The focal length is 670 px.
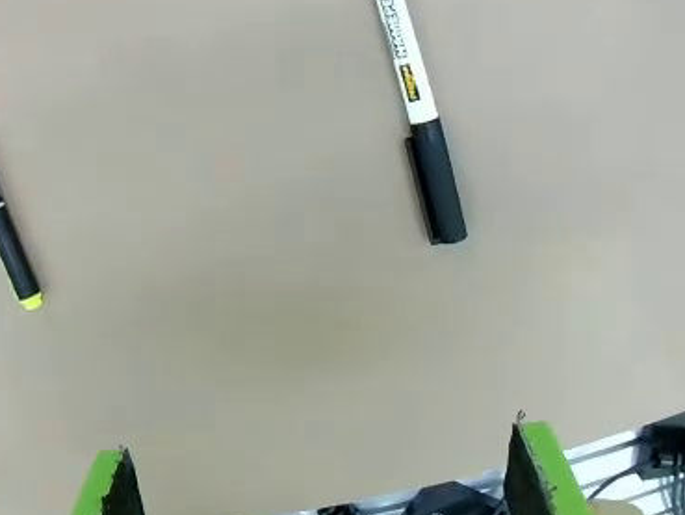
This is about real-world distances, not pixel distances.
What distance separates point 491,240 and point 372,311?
5.9 cm

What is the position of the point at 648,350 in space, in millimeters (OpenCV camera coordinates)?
(148, 44, 300)

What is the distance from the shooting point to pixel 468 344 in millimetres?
294

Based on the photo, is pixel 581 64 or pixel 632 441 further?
pixel 632 441

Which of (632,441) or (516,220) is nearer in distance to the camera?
(516,220)

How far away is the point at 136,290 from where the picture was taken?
11.02 inches

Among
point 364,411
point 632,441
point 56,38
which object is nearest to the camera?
point 56,38

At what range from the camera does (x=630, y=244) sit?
0.283 meters

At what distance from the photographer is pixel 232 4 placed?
0.246 meters

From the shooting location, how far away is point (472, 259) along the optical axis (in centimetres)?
28.2

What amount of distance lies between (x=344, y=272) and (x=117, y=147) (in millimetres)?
107

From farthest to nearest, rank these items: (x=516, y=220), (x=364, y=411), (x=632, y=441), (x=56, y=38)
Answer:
(x=632, y=441) > (x=364, y=411) > (x=516, y=220) > (x=56, y=38)

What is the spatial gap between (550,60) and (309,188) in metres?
0.112

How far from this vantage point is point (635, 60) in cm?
25.9

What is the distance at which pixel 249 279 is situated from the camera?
0.920 ft

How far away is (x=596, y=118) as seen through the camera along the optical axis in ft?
0.871

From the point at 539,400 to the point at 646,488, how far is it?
28.2 cm

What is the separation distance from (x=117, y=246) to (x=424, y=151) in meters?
0.133

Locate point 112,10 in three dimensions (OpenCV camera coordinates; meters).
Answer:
(-0.090, -0.099, 0.244)

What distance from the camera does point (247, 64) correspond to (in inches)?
9.99

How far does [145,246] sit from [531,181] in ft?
0.538

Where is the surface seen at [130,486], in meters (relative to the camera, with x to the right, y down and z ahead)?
(-0.043, 0.048, 0.129)

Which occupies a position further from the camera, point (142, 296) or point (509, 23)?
point (142, 296)
